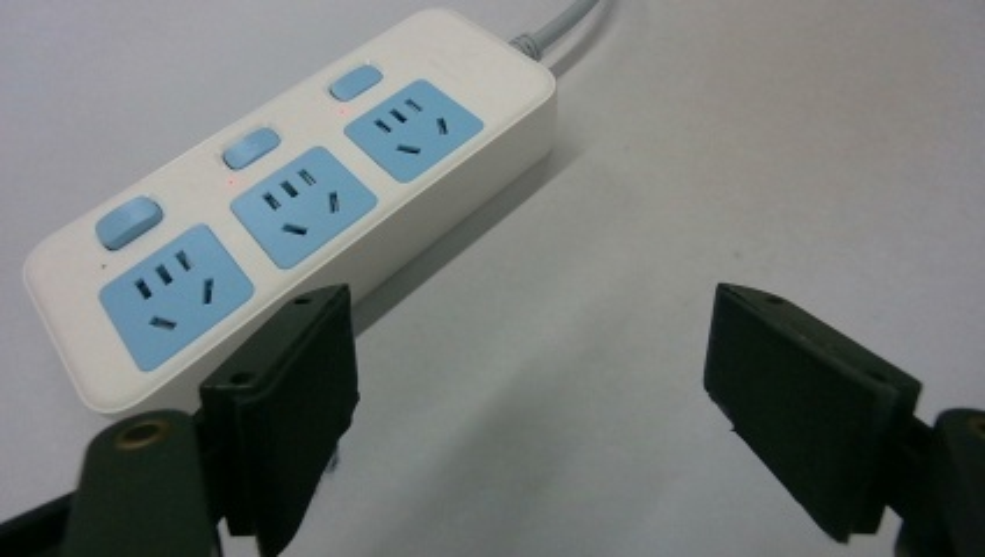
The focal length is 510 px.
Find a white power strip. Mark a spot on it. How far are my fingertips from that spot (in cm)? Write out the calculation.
Where the fingertips would meet: pixel (535, 312), depth ≈ 11.4 cm
White power strip: pixel (312, 196), depth ≈ 15.2 cm
Ahead = object depth - fingertip depth = 15.2 - 11.4 = 3.8 cm
Right of the fingertips ≈ -6.4 cm
Down from the fingertips ≈ -3.3 cm
Straight-line distance = √(ahead² + right² + down²) = √(3.8² + (-6.4)² + (-3.3)²) = 8.1 cm
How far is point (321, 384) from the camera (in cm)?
8.1
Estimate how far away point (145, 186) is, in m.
0.16
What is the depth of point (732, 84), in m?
0.21
